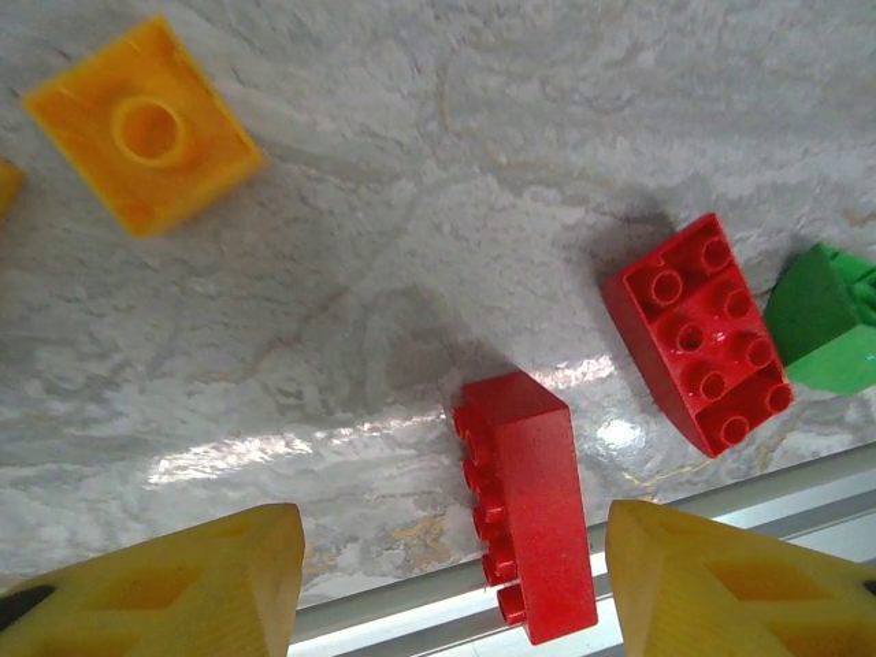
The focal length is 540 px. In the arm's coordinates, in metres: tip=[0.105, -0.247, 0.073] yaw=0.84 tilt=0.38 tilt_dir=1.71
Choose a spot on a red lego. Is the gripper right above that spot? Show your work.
Red lego: at (682, 308)
Going straight down, the gripper lands at: (398, 419)
Offset right in the image ~ 0.074 m
Offset up in the image ~ 0.031 m
Image right, in the arm's axes = (cos(yaw), sin(yaw)) = (cos(0.84), sin(0.84)) = (0.667, 0.745)
Image up, in the arm's axes = (-sin(yaw), cos(yaw)) = (-0.745, 0.667)
Move = offset right * image right + offset up * image up = 0.074 * (0.667, 0.745) + 0.031 * (-0.745, 0.667) = (0.026, 0.076) m
Goal = tip + move = (0.105, -0.247) + (0.026, 0.076) = (0.131, -0.171) m
Length of the move = sqrt(0.026**2 + 0.076**2) = 0.080 m
Lined up (within 0.02 m)? 0.080 >= 0.02, so no
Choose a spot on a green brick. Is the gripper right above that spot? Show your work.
Green brick: at (819, 314)
Going straight down, the gripper lands at: (398, 419)
Offset right in the image ~ 0.121 m
Offset up in the image ~ 0.029 m
Image right, in the arm's axes = (cos(yaw), sin(yaw)) = (cos(0.84), sin(0.84)) = (0.667, 0.745)
Image up, in the arm's axes = (-sin(yaw), cos(yaw)) = (-0.745, 0.667)
Move = offset right * image right + offset up * image up = 0.121 * (0.667, 0.745) + 0.029 * (-0.745, 0.667) = (0.059, 0.109) m
Goal = tip + move = (0.105, -0.247) + (0.059, 0.109) = (0.164, -0.138) m
Length of the move = sqrt(0.059**2 + 0.109**2) = 0.124 m
Lined up (within 0.02 m)? 0.124 >= 0.02, so no
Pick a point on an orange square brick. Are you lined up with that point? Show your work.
Orange square brick: at (134, 117)
Going straight down, the gripper lands at: (398, 419)
Offset right in the image ~ -0.055 m
Offset up in the image ~ 0.075 m
Image right, in the arm's axes = (cos(yaw), sin(yaw)) = (cos(0.84), sin(0.84)) = (0.667, 0.745)
Image up, in the arm's axes = (-sin(yaw), cos(yaw)) = (-0.745, 0.667)
Move = offset right * image right + offset up * image up = -0.055 * (0.667, 0.745) + 0.075 * (-0.745, 0.667) = (-0.093, 0.009) m
Goal = tip + move = (0.105, -0.247) + (-0.093, 0.009) = (0.012, -0.238) m
Length of the move = sqrt((-0.093)**2 + 0.009**2) = 0.093 m
Lined up (within 0.02 m)? 0.093 >= 0.02, so no
